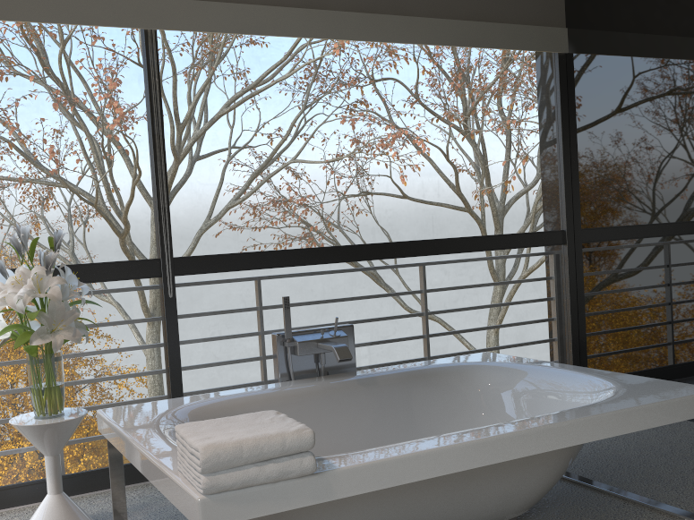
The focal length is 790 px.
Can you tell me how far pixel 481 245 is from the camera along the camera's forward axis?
477cm

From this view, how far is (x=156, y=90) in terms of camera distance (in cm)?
382

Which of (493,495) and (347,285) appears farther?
(347,285)

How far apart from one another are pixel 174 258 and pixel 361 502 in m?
1.85

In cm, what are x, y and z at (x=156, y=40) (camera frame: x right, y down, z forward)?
(-92, -106, 382)

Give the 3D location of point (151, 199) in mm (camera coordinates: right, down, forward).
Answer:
(-4168, -1299, 16818)

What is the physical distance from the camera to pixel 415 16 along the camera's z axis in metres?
4.51

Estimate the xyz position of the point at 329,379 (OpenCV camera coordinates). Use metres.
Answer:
(-0.08, 0.53, 3.50)

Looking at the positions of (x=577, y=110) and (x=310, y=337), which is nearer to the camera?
(x=310, y=337)

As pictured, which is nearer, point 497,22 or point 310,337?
point 310,337

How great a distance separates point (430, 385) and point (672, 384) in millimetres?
1048

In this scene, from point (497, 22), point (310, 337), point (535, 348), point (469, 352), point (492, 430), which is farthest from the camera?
point (469, 352)

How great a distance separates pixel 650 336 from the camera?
462 centimetres

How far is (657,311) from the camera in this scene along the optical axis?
4.56 m

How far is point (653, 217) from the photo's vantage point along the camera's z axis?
455cm

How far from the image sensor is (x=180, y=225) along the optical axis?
548 centimetres

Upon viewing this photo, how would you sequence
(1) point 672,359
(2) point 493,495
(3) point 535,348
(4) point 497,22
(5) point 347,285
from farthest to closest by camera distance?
1. (3) point 535,348
2. (5) point 347,285
3. (4) point 497,22
4. (1) point 672,359
5. (2) point 493,495

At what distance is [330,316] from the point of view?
5757mm

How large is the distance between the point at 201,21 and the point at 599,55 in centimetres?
240

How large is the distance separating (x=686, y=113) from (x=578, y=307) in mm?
1370

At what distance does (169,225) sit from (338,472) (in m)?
2.04

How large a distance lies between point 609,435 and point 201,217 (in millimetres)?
3536

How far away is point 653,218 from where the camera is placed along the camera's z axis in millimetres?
4552
